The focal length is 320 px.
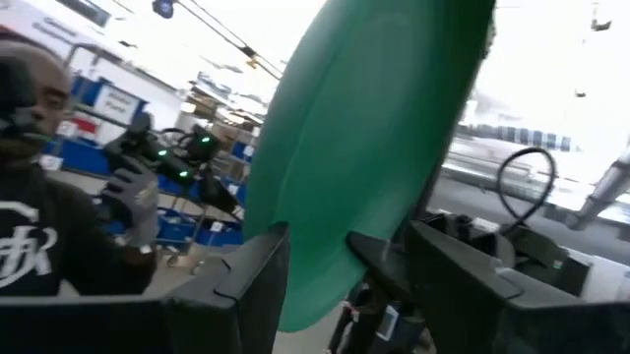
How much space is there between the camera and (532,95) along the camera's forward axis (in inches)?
116.19

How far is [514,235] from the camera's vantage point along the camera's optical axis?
32.0cm

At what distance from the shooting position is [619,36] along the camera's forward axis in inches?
83.66

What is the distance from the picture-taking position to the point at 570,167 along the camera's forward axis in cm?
333.3

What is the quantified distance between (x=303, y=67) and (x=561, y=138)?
12.817 feet

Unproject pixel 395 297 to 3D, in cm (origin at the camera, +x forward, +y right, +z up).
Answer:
(29.6, 7.4, -11.3)

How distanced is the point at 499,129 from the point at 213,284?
4.119m

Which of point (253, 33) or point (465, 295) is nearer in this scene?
point (465, 295)

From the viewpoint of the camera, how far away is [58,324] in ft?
0.110

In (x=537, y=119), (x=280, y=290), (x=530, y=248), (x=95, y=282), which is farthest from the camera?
(x=537, y=119)

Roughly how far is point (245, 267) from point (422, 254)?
0.161 ft

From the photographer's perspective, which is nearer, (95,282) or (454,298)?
(454,298)

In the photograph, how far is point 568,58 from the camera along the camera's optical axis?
2.454 meters

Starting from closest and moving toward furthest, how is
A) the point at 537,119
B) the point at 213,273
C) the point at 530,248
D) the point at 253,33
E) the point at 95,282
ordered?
the point at 213,273
the point at 530,248
the point at 95,282
the point at 537,119
the point at 253,33

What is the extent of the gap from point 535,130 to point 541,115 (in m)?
0.236

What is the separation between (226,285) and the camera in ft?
0.204

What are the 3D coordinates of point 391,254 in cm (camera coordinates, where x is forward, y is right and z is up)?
(28.0, 6.6, -6.8)

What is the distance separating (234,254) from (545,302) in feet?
0.213

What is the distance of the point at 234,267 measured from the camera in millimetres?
70

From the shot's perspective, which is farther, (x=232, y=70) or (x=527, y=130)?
(x=232, y=70)

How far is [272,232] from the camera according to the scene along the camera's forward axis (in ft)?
0.306

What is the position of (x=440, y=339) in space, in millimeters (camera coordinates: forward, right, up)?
(80, 32, -42)
